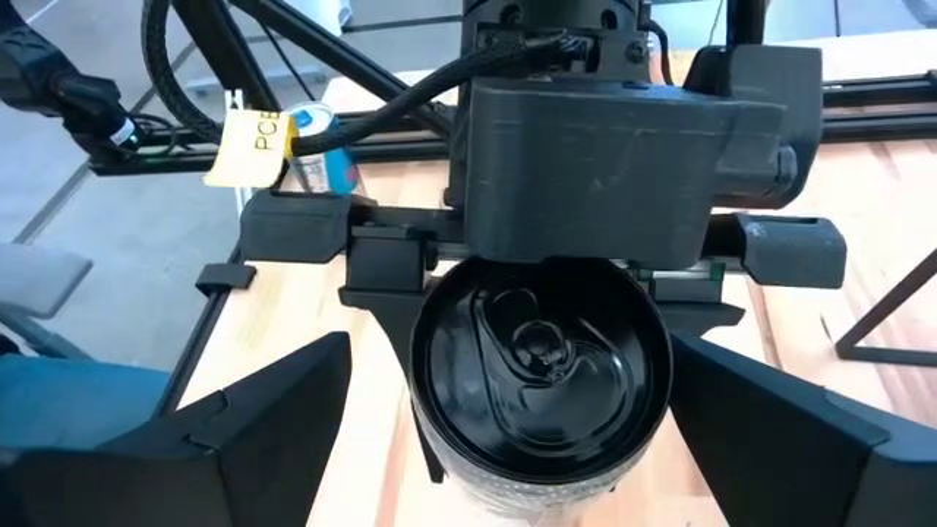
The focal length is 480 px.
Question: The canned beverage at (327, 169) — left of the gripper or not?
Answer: yes

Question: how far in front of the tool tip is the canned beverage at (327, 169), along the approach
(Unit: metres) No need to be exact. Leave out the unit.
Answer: 0.31

